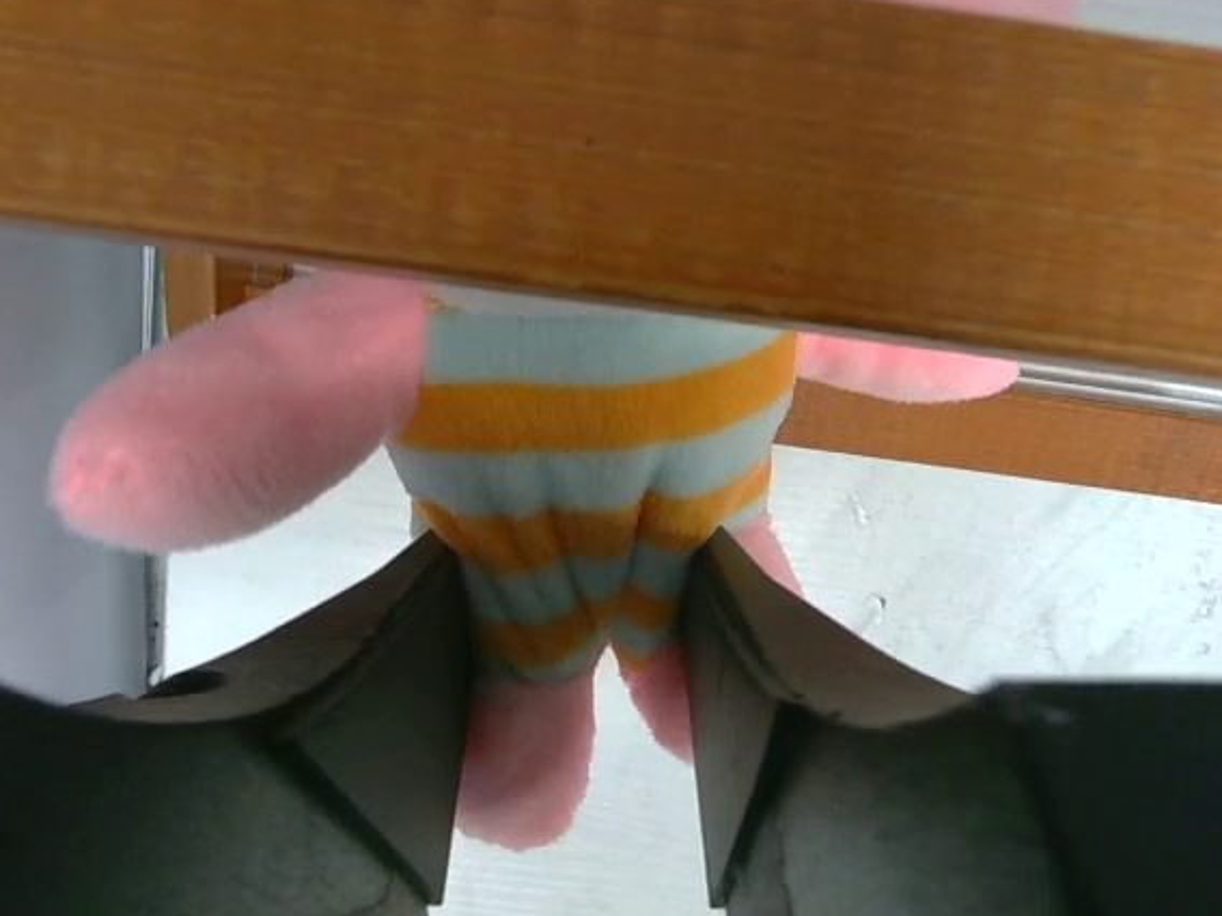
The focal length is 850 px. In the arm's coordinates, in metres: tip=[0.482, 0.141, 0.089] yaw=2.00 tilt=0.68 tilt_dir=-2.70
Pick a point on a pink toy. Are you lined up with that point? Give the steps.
Pink toy: pixel (574, 494)
Spot straight below the gripper: (587, 525)
Gap right in the picture ≈ 0.002 m
Gap up in the picture ≈ 0.018 m
Picture right, in the arm's axes = (cos(yaw), sin(yaw)) = (cos(2.00), sin(2.00)) = (-0.416, 0.909)
Picture up, in the arm's axes = (-sin(yaw), cos(yaw)) = (-0.909, -0.416)
Move = gap right × picture right + gap up × picture up = 0.002 × (-0.416, 0.909) + 0.018 × (-0.909, -0.416) = (-0.017, -0.006) m
New position = tip + move = (0.482, 0.141) + (-0.017, -0.006) = (0.465, 0.135) m
Length of the move = √((-0.017)² + (-0.006)²) = 0.018 m
Lined up (within 0.02 m)? 0.018 < 0.02, so yes
